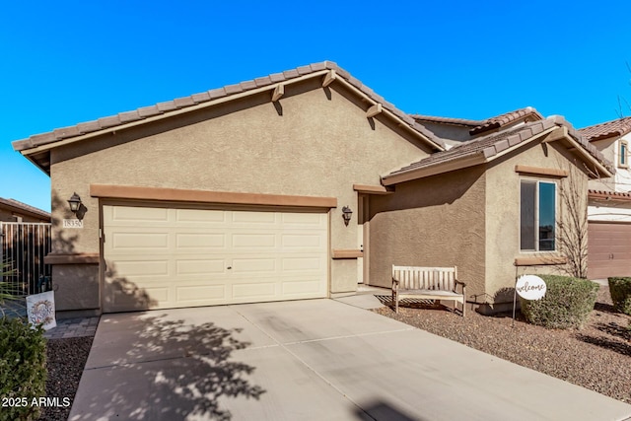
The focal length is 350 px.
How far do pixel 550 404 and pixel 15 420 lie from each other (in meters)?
5.46

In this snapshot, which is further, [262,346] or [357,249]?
[357,249]

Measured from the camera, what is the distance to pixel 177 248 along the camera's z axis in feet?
27.3

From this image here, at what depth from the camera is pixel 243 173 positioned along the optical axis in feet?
28.9

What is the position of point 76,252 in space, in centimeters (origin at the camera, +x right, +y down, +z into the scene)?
(-514, 91, 741)

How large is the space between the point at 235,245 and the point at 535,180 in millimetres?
7836

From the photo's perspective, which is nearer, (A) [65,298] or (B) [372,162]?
(A) [65,298]

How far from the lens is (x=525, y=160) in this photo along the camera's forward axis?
8508mm

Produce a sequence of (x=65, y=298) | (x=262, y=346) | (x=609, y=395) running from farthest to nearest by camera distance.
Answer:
(x=65, y=298) → (x=262, y=346) → (x=609, y=395)

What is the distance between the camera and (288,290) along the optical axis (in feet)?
31.0

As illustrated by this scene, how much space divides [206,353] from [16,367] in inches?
98.0

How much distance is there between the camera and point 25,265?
34.6 feet

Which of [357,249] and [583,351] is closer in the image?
[583,351]

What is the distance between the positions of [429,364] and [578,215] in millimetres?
7244

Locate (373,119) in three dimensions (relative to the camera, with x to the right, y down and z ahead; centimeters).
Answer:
(177, -278, 1056)

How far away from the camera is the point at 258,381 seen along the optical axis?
441cm

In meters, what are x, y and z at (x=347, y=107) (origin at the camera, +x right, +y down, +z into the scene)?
(0.95, -3.03, 10.20)

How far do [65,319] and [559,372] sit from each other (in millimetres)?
9106

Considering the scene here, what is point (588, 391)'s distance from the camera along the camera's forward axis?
14.1 ft

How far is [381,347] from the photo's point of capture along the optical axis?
5793mm

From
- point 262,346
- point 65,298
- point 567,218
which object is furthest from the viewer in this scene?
point 567,218

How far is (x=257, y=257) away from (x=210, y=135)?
3.33 metres

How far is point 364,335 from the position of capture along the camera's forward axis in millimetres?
6410
